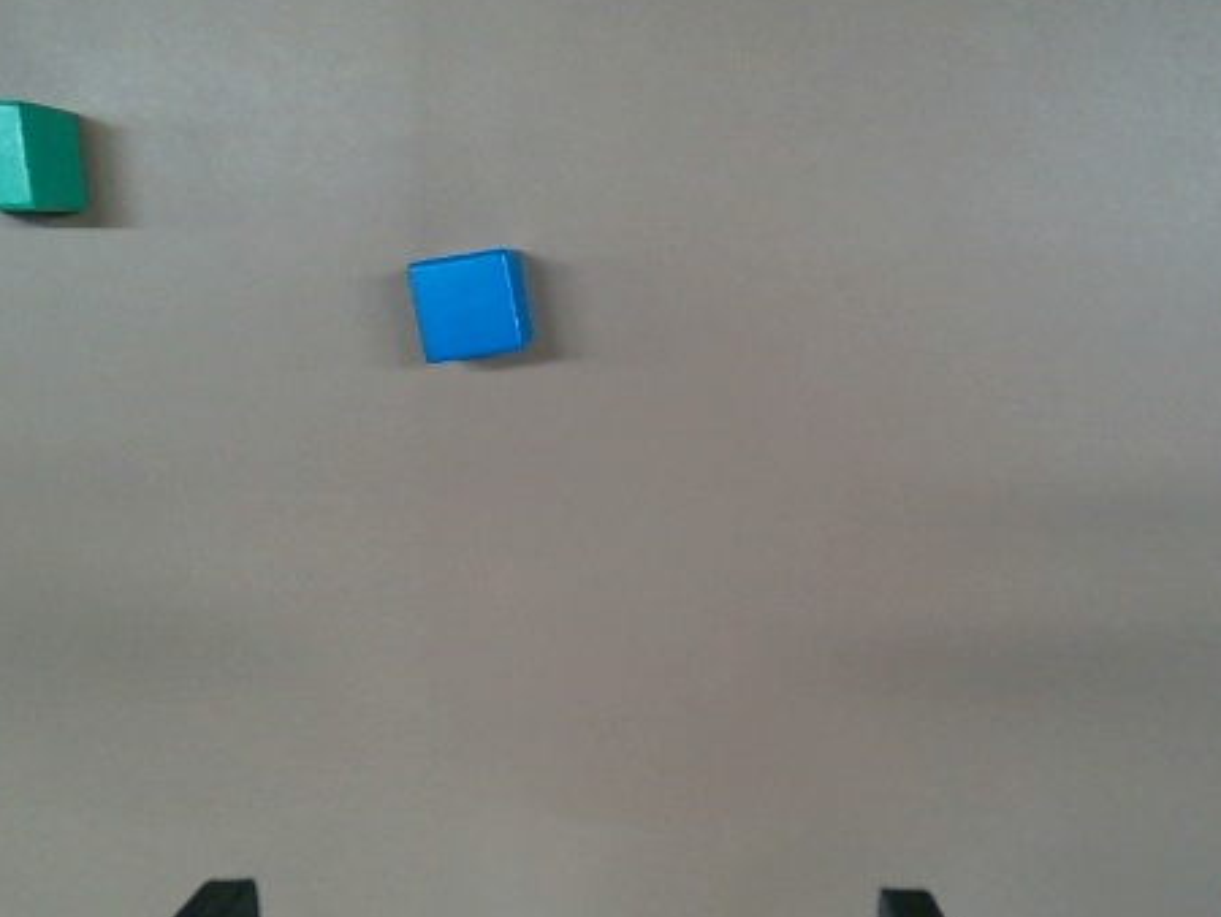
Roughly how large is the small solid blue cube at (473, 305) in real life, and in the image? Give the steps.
Physical span ~ 5.4 cm
Endpoints: (416, 313), (524, 298)
Span in the image = sqrt((524 - 416)**2 + (313 - 298)**2) = 109 px
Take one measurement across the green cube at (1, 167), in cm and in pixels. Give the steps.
Physical span ~ 5.0 cm
Endpoints: (0, 211), (4, 102)
Span in the image = sqrt((4 - 0)**2 + (211 - 102)**2) = 109 px
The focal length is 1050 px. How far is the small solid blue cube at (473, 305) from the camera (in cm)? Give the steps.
Distance from the camera = focal length * physical span / span in the image = 1050 * 5.4 / 109 = 52.0 cm
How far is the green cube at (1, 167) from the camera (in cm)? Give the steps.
Distance from the camera = focal length * physical span / span in the image = 1050 * 5.0 / 109 = 48.2 cm
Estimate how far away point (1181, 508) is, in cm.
58.9
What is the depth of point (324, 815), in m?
0.640
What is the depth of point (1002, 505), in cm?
58.9
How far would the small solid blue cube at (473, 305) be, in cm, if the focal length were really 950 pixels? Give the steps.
Distance from the camera = focal length * physical span / span in the image = 950 * 5.4 / 109 = 47.1 cm
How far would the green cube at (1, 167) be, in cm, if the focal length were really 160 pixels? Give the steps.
Distance from the camera = focal length * physical span / span in the image = 160 * 5.0 / 109 = 7.3 cm
